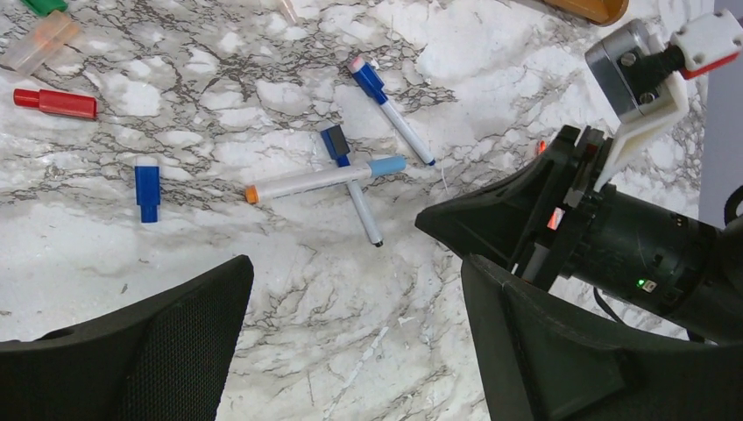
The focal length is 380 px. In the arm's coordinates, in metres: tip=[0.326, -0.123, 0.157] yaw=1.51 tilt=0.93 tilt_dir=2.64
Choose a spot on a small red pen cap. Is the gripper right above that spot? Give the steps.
Small red pen cap: pixel (55, 103)
Spot straight below the gripper: (260, 229)
Gap right in the image ≈ -0.111 m
Gap up in the image ≈ 0.074 m
Image right, in the arm's axes = (cos(yaw), sin(yaw)) = (cos(1.51), sin(1.51)) = (0.061, 0.998)
Image up, in the arm's axes = (-sin(yaw), cos(yaw)) = (-0.998, 0.061)
Move = gap right × image right + gap up × image up = -0.111 × (0.061, 0.998) + 0.074 × (-0.998, 0.061) = (-0.081, -0.106) m
Target = tip + move = (0.326, -0.123) + (-0.081, -0.106) = (0.245, -0.229) m
Length of the move = √((-0.081)² + (-0.106)²) = 0.133 m
Lined up (within 0.02 m)? 0.133 ≥ 0.02, so no
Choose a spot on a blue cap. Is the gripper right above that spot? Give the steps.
Blue cap: pixel (145, 167)
Spot straight below the gripper: (260, 229)
Gap right in the image ≈ -0.071 m
Gap up in the image ≈ 0.042 m
Image right, in the arm's axes = (cos(yaw), sin(yaw)) = (cos(1.51), sin(1.51)) = (0.061, 0.998)
Image up, in the arm's axes = (-sin(yaw), cos(yaw)) = (-0.998, 0.061)
Move = gap right × image right + gap up × image up = -0.071 × (0.061, 0.998) + 0.042 × (-0.998, 0.061) = (-0.046, -0.068) m
Target = tip + move = (0.326, -0.123) + (-0.046, -0.068) = (0.280, -0.191) m
Length of the move = √((-0.046)² + (-0.068)²) = 0.082 m
Lined up (within 0.02 m)? 0.082 ≥ 0.02, so no
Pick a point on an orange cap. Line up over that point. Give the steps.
Orange cap: pixel (251, 193)
Spot straight below the gripper: (260, 229)
Gap right in the image ≈ -0.008 m
Gap up in the image ≈ 0.026 m
Image right, in the arm's axes = (cos(yaw), sin(yaw)) = (cos(1.51), sin(1.51)) = (0.061, 0.998)
Image up, in the arm's axes = (-sin(yaw), cos(yaw)) = (-0.998, 0.061)
Move = gap right × image right + gap up × image up = -0.008 × (0.061, 0.998) + 0.026 × (-0.998, 0.061) = (-0.026, -0.006) m
Target = tip + move = (0.326, -0.123) + (-0.026, -0.006) = (0.300, -0.129) m
Length of the move = √((-0.026)² + (-0.006)²) = 0.027 m
Lined up to begin with (within 0.02 m)? 0.027 ≥ 0.02, so no
